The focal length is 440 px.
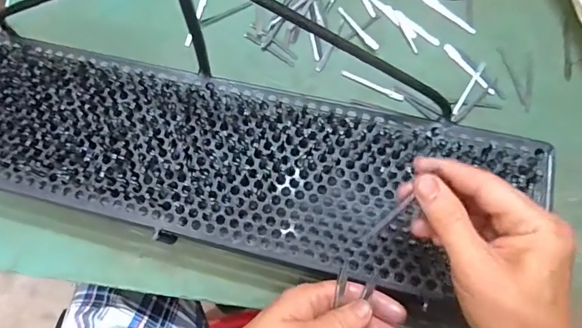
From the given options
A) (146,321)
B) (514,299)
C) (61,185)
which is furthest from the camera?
(146,321)

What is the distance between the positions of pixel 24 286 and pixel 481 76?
103.9 cm

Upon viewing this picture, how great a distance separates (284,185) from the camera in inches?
14.50

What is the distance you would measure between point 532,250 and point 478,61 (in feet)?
0.906

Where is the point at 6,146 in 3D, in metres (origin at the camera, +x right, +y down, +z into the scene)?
(-0.253, -0.015, 0.365)

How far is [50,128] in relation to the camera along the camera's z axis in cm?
37.0

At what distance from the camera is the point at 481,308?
260 millimetres

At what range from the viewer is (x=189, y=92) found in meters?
0.385

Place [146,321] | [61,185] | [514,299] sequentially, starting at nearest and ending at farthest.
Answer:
1. [514,299]
2. [61,185]
3. [146,321]

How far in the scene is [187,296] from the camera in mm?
407

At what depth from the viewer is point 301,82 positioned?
1.549 feet

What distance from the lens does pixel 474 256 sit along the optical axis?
26.4 cm

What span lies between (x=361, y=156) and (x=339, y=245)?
0.075 m

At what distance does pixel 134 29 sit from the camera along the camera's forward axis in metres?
0.489

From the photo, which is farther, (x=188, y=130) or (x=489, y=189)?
(x=188, y=130)

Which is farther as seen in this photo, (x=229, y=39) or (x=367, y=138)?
(x=229, y=39)

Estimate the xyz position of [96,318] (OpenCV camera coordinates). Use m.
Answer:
(-0.204, 0.161, 0.450)

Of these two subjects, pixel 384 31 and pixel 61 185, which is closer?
pixel 61 185

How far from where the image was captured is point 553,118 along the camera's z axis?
46.8cm

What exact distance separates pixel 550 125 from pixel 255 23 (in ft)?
1.051

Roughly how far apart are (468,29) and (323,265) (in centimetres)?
30.8

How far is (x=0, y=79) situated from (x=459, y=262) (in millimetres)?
404

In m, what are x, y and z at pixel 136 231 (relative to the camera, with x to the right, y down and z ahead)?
(-0.151, 0.065, 0.418)
